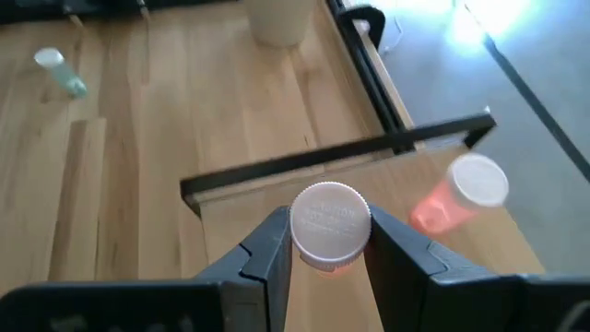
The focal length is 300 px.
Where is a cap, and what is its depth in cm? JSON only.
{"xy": [330, 213], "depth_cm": 9.5}
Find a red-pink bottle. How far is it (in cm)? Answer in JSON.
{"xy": [472, 190], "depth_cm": 13.8}
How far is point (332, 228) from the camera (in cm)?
9.3
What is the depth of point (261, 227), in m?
0.086
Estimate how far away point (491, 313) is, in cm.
4.3
